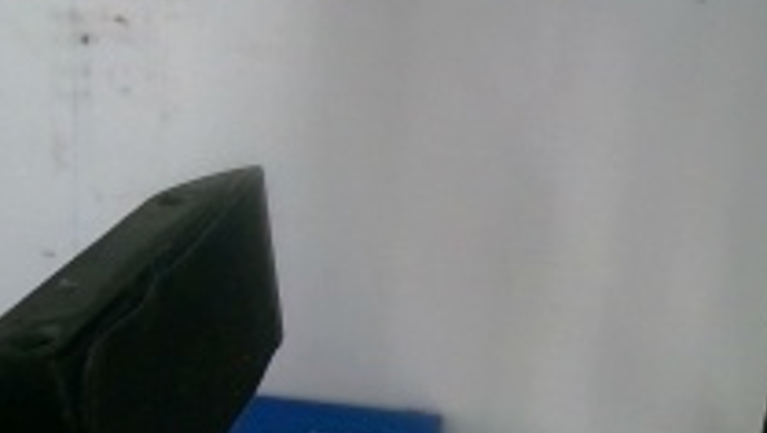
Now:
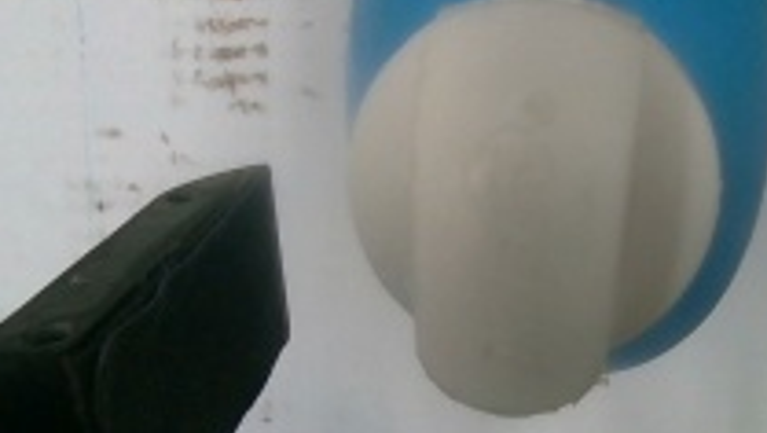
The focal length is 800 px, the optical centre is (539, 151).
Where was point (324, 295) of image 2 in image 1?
[317, 144]
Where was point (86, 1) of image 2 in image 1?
out of view
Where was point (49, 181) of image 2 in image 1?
[32, 10]
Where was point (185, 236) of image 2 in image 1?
on the gripper
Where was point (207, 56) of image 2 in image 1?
out of view
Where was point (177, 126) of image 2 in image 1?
out of view
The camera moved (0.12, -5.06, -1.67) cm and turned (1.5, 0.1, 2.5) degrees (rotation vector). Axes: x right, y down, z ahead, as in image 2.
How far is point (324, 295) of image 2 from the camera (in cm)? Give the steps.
Same point in image 1: (317, 144)
Lens distortion: small
Without the rotation = (317, 144) rotated by (-1.5, -0.1, -2.5) degrees = (316, 175)
Parallax in y = 175 − 295 = -120 px
Pixels from centre = 175 − 151 = 24 px
Depth = (focal length × move down − pixels from centre × move ahead) ÷ parallax = (800 × (-5.06) − 24 × (-1.67)) ÷ (-120) = (-4048 − (-40.08)) ÷ (-120) = -4007.92 ÷ (-120) = 33.4 cm
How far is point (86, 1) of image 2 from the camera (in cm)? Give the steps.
Same point in image 1: out of view, so can't triangulate
Estimated depth ≈ 31.6 cm
